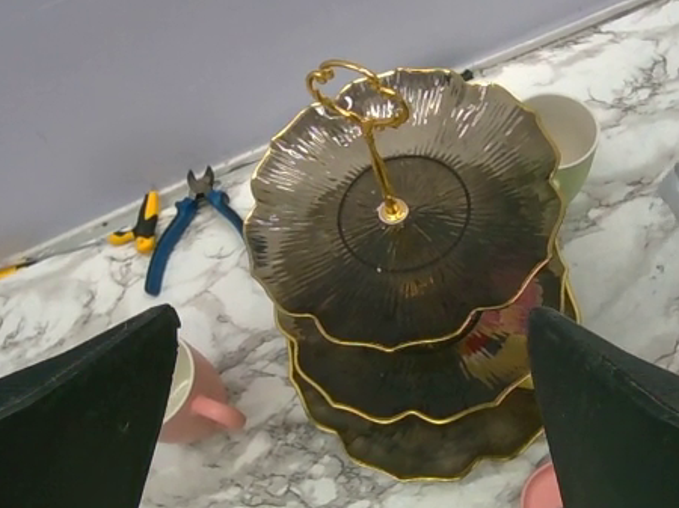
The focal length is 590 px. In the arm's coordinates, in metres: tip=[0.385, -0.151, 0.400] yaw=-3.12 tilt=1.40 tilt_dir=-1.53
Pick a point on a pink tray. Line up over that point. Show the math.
Pink tray: pixel (542, 493)
Going straight down, the gripper lands at: (441, 502)
Offset right in the picture ≈ 0.081 m
Offset up in the picture ≈ 0.003 m
Picture right, in the arm's axes = (cos(yaw), sin(yaw)) = (cos(-3.12), sin(-3.12)) = (-1.000, -0.022)
Picture up, in the arm's axes = (-sin(yaw), cos(yaw)) = (0.022, -1.000)
Move = offset right × picture right + offset up × picture up = 0.081 × (-1.000, -0.022) + 0.003 × (0.022, -1.000) = (-0.081, -0.005) m
Goal = tip + move = (0.385, -0.151) + (-0.081, -0.005) = (0.304, -0.156) m
Distance to move = √((-0.081)² + (-0.005)²) = 0.081 m
Already lined up (within 0.02 m)? 0.081 ≥ 0.02, so no
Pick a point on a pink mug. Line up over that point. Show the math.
Pink mug: pixel (196, 412)
Going straight down, the gripper lands at: (441, 502)
Offset right in the picture ≈ -0.178 m
Offset up in the picture ≈ 0.058 m
Picture right, in the arm's axes = (cos(yaw), sin(yaw)) = (cos(-3.12), sin(-3.12)) = (-1.000, -0.022)
Picture up, in the arm's axes = (-sin(yaw), cos(yaw)) = (0.022, -1.000)
Move = offset right × picture right + offset up × picture up = -0.178 × (-1.000, -0.022) + 0.058 × (0.022, -1.000) = (0.179, -0.054) m
Goal = tip + move = (0.385, -0.151) + (0.179, -0.054) = (0.564, -0.205) m
Distance to move = √(0.179² + (-0.054)²) = 0.187 m
Already lined up (within 0.02 m)? 0.187 ≥ 0.02, so no
